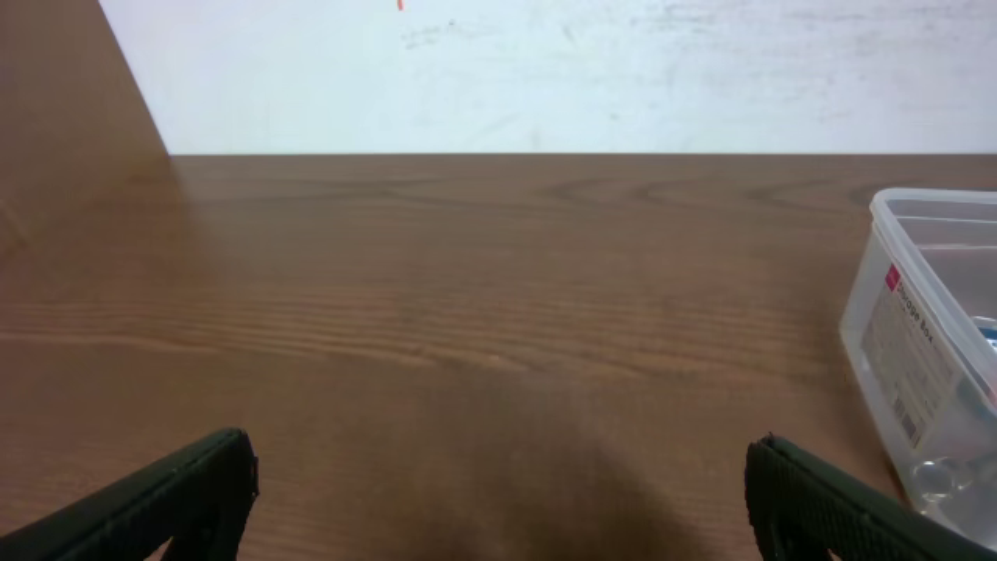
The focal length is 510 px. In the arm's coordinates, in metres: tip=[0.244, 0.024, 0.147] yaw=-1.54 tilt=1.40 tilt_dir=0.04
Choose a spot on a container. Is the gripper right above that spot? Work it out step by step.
Container: at (919, 320)
Going straight down, the gripper lands: below the image
Offset right in the image ≈ 0.185 m
Offset up in the image ≈ 0.114 m
Image right, in the arm's axes = (cos(yaw), sin(yaw)) = (cos(-1.54), sin(-1.54)) = (0.031, -1.000)
Image up, in the arm's axes = (-sin(yaw), cos(yaw)) = (1.000, 0.031)
Move = offset right · image right + offset up · image up = 0.185 · (0.031, -1.000) + 0.114 · (1.000, 0.031) = (0.120, -0.181) m
Target = tip + move = (0.244, 0.024) + (0.120, -0.181) = (0.364, -0.157) m
Length of the move = √(0.120² + (-0.181)²) = 0.217 m
Lined up (within 0.02 m)? 0.217 ≥ 0.02, so no
